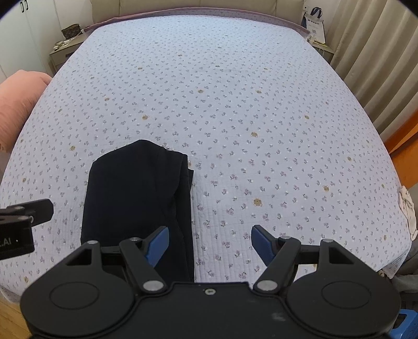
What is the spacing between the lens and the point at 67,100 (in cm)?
59.5

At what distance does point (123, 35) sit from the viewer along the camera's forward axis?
900 mm

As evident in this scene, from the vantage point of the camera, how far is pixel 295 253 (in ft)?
0.254

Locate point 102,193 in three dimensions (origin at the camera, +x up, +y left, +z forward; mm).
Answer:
(-21, 239, 372)

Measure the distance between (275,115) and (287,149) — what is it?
0.505ft

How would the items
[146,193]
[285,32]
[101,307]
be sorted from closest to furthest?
[101,307] → [146,193] → [285,32]

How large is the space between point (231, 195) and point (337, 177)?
38.0 cm

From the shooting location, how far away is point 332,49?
4.651 feet

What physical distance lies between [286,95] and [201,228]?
0.633 meters

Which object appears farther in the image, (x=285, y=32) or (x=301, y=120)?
(x=285, y=32)

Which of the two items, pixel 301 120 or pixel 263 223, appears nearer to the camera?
pixel 263 223

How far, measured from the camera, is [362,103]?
120.0cm

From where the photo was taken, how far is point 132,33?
3.007 ft

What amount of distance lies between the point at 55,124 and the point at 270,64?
101.7 centimetres

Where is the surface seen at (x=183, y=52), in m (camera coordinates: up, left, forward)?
(0.647, 0.143, 0.789)

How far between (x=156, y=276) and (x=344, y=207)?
2.042ft

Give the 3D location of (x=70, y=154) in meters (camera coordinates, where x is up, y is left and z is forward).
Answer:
(0.094, 0.447, 0.489)

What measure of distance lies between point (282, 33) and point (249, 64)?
815mm

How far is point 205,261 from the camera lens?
16.30 inches

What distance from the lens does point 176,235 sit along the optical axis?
1.225 feet

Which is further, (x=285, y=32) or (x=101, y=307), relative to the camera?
(x=285, y=32)

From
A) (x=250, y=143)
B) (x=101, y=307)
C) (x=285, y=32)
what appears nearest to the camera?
(x=101, y=307)

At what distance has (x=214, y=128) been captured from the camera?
1.881ft
